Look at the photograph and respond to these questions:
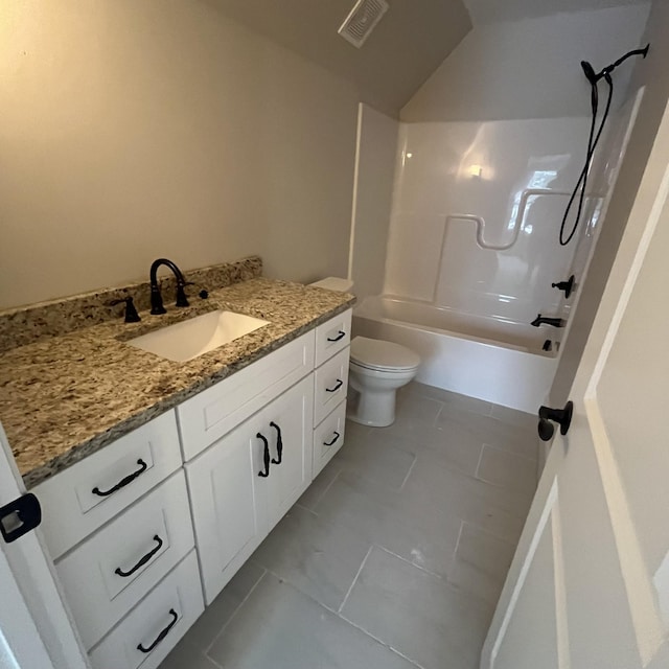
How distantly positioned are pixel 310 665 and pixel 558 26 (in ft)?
10.4

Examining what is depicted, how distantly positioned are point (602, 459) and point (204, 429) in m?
0.81

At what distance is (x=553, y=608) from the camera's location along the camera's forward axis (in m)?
0.60

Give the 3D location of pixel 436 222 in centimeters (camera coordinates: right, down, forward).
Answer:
(78, -86, 287)

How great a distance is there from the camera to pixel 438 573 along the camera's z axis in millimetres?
1362

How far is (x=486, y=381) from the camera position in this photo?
2355 millimetres

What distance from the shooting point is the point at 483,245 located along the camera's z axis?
2.76 meters

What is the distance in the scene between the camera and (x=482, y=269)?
2824 millimetres

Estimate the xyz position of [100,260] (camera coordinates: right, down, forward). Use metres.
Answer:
(-0.72, -0.23, 1.16)

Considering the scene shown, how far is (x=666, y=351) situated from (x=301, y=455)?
121 centimetres

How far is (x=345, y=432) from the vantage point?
206cm

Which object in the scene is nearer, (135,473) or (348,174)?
(135,473)

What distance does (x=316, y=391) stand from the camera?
1422 mm

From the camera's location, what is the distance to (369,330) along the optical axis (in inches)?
104

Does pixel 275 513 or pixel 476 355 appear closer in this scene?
pixel 275 513

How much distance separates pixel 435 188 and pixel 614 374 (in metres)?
2.55

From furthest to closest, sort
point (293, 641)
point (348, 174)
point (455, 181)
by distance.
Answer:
point (455, 181)
point (348, 174)
point (293, 641)

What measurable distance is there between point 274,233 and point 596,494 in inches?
63.3

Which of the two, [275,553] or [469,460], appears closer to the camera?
[275,553]

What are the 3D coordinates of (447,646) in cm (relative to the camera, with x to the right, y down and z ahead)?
(35, 96, 115)

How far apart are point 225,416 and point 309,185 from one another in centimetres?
140

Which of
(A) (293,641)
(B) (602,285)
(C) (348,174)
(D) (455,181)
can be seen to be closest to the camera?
(A) (293,641)

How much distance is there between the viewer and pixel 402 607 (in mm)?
1250
